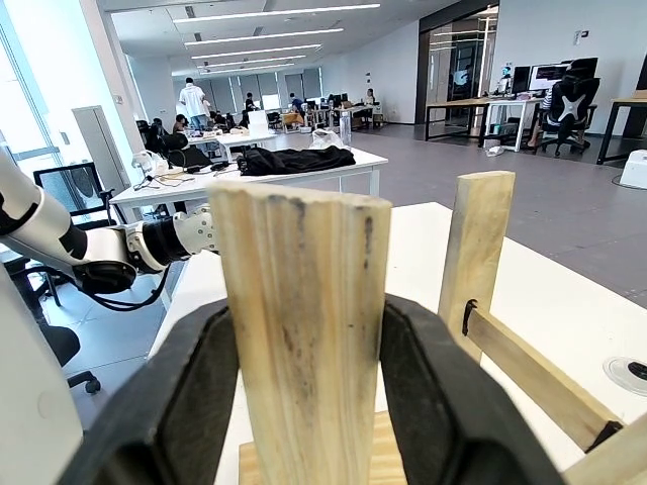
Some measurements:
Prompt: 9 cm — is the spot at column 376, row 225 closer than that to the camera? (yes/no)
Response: Yes

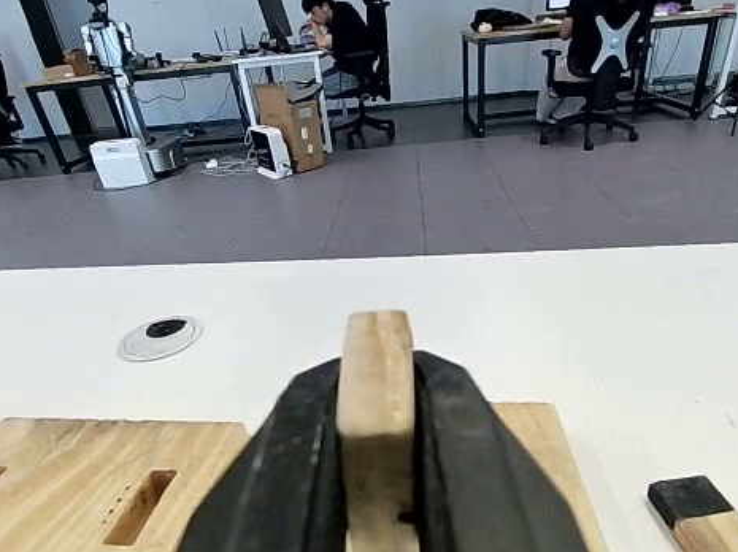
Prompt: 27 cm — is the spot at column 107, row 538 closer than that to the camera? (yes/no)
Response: Yes

